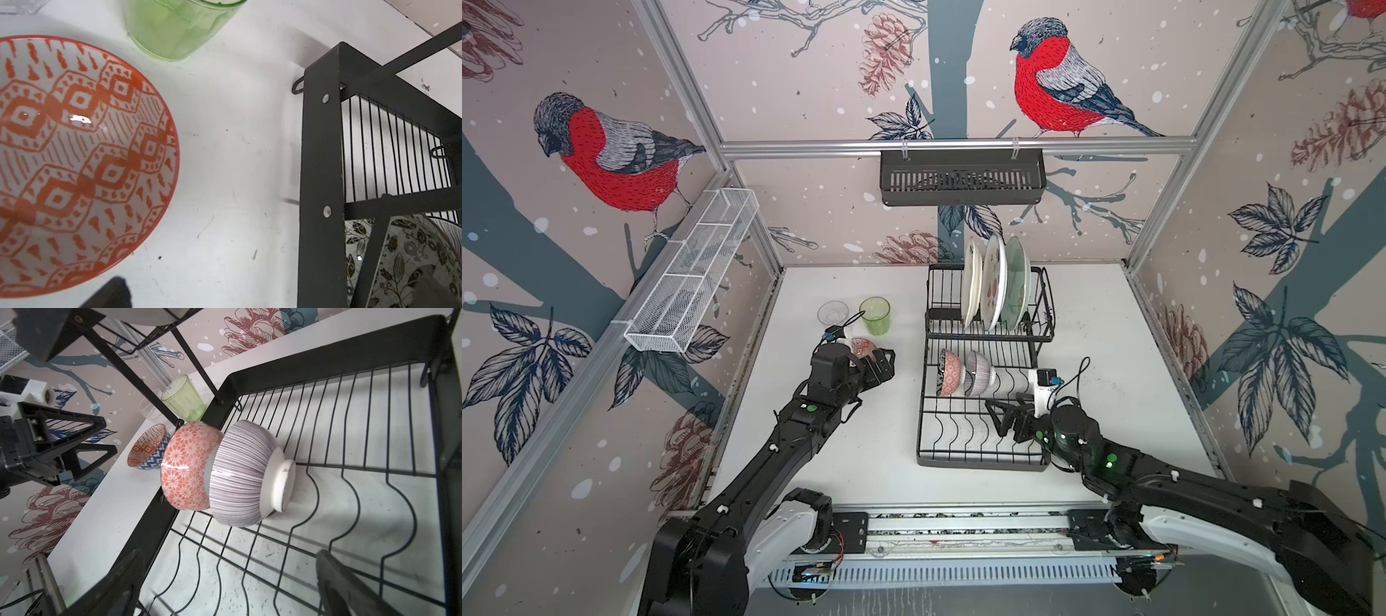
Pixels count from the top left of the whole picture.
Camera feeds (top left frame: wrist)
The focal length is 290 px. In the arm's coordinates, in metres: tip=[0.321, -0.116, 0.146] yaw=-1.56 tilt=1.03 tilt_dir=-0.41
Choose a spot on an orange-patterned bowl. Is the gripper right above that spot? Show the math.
Orange-patterned bowl: pixel (19, 166)
Where the gripper would land: (152, 280)
Gap right in the image ≈ -0.085 m
Gap up in the image ≈ 0.057 m
Image right, in the arm's axes = (cos(yaw), sin(yaw)) = (cos(-1.56), sin(-1.56)) = (0.011, -1.000)
Image up, in the arm's axes = (-sin(yaw), cos(yaw)) = (1.000, 0.011)
Move = gap right × image right + gap up × image up = -0.085 × (0.011, -1.000) + 0.057 × (1.000, 0.011) = (0.056, 0.086) m
Target = tip + move = (0.321, -0.116) + (0.056, 0.086) = (0.377, -0.030) m
Distance to move = √(0.056² + 0.086²) = 0.103 m
Lined up (within 0.02 m)? 0.103 ≥ 0.02, so no
